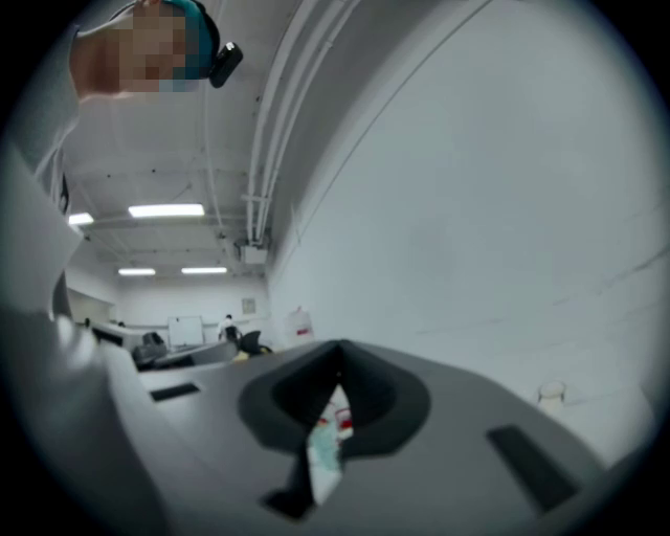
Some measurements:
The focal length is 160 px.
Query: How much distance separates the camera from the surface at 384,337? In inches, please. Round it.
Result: 28
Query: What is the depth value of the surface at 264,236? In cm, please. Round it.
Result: 325
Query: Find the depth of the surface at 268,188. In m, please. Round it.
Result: 1.73
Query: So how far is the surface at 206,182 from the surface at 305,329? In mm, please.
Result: 2836
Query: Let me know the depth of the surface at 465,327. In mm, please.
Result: 397
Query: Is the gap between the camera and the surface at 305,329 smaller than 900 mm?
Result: no
